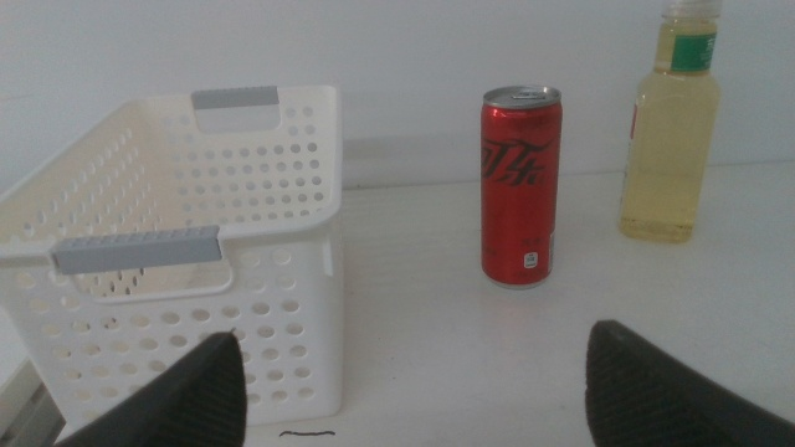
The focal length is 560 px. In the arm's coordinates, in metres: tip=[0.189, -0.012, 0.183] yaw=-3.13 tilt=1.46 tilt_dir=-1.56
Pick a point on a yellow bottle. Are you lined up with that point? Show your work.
Yellow bottle: at (672, 124)
Spot straight below the gripper: below the picture
Error right in the picture ≈ 0.214 m
Error up in the picture ≈ 0.335 m
Picture right, in the arm's axes = (cos(yaw), sin(yaw)) = (cos(-3.13), sin(-3.13)) = (-1.000, -0.012)
Picture up, in the arm's axes = (-sin(yaw), cos(yaw)) = (0.012, -1.000)
Move = error right × picture right + error up × picture up = 0.214 × (-1.000, -0.012) + 0.335 × (0.012, -1.000) = (-0.210, -0.338) m
New position = tip + move = (0.189, -0.012) + (-0.210, -0.338) = (-0.021, -0.350) m
Length of the move = √((-0.210)² + (-0.338)²) = 0.398 m
Lined up (within 0.02 m)? 0.398 ≥ 0.02, so no
